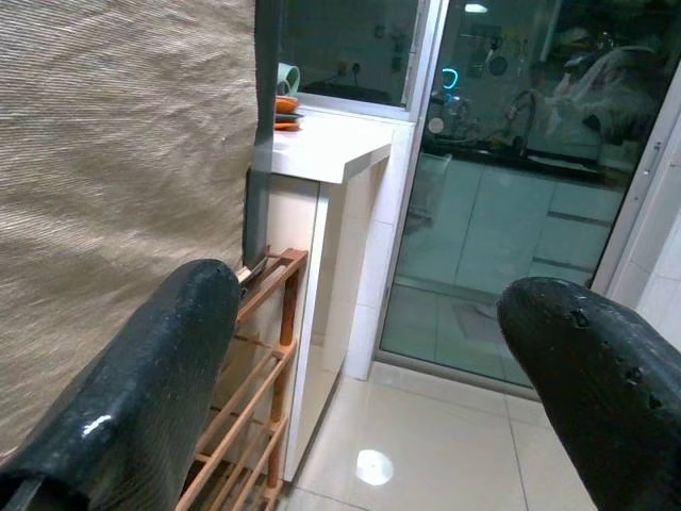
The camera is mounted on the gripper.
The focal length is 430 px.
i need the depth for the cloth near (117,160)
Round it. Approximately 29 cm.
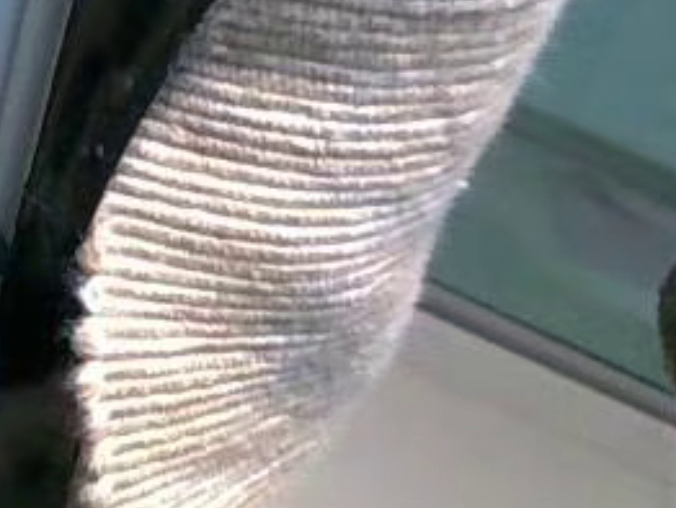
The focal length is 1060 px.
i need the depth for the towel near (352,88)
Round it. Approximately 9 cm.
